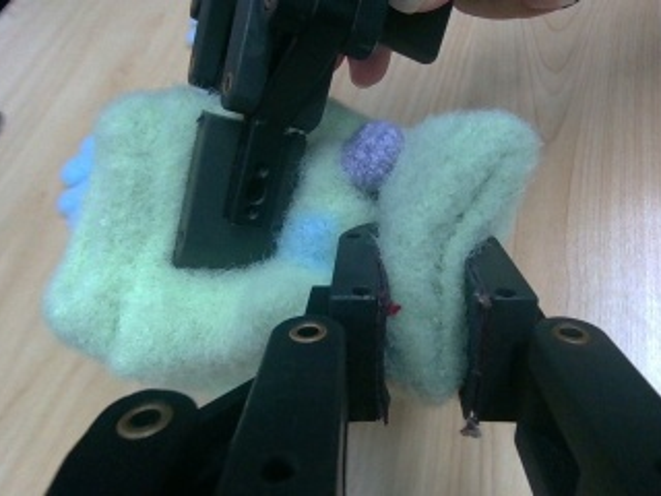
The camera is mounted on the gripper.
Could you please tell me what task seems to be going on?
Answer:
Gripping a fuzzy fabric item
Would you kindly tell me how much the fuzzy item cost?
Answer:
Can't tell from the photo
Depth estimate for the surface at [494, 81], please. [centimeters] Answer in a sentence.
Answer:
The surface at [494, 81] lies at roughly 21.7 centimetres from the camera.
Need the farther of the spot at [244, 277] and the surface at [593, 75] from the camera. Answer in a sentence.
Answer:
Between the spot at [244, 277] and the surface at [593, 75], the object deeper in the scene is the surface at [593, 75].
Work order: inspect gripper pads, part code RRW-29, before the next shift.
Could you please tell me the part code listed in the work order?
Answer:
The part code listed is RRW-29.
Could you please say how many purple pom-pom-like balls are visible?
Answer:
There is one purple ball visible.
